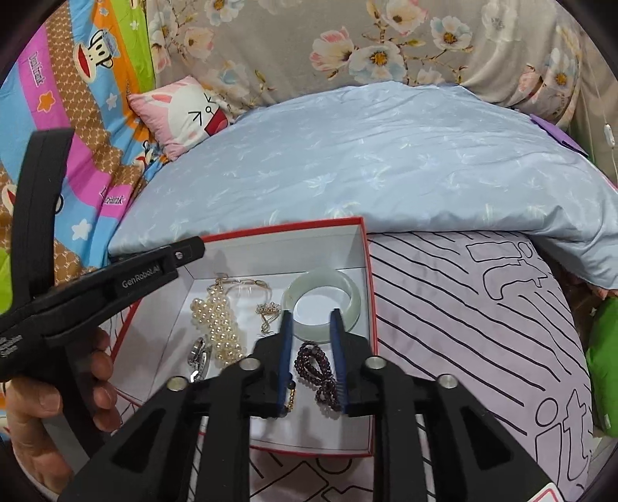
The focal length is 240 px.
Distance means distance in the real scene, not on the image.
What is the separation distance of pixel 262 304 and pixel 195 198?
0.928 ft

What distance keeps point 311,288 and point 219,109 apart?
98.9cm

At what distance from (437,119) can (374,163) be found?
335 mm

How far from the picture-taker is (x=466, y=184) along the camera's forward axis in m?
0.26

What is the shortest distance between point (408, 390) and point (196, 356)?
8.37 inches

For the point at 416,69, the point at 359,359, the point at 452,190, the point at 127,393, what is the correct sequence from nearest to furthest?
the point at 359,359
the point at 127,393
the point at 452,190
the point at 416,69

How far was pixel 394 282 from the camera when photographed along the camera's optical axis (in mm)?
225

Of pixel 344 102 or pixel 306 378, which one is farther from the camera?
pixel 344 102

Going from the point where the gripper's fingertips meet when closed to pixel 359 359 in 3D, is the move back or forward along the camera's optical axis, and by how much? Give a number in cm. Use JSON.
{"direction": "back", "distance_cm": 4.6}

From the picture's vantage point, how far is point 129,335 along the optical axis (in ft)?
0.60

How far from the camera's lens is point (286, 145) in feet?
1.59

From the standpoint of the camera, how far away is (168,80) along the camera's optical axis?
0.68m

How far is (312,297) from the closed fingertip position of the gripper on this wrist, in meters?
0.11

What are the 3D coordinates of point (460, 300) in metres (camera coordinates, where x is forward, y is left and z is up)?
(0.188, -0.138, -0.037)

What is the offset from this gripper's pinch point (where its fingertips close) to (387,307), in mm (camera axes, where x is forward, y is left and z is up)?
(79, -69, -7)

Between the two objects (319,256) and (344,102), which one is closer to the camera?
(319,256)

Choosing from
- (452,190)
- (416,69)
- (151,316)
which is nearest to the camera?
(151,316)

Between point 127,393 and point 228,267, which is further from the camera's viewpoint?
point 228,267

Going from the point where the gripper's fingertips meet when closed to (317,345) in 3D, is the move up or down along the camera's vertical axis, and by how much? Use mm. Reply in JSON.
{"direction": "down", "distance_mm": 36}

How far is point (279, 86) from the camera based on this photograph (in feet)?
2.63

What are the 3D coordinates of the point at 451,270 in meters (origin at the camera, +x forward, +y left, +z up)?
(0.213, -0.143, -0.011)

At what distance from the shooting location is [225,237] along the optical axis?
9.54 inches

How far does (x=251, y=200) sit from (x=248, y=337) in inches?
7.87

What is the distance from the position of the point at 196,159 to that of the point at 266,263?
1.777ft

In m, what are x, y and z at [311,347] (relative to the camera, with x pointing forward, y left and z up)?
(0.189, -0.001, -0.072)

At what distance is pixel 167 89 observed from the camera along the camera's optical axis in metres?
0.63

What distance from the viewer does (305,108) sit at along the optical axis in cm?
74.9
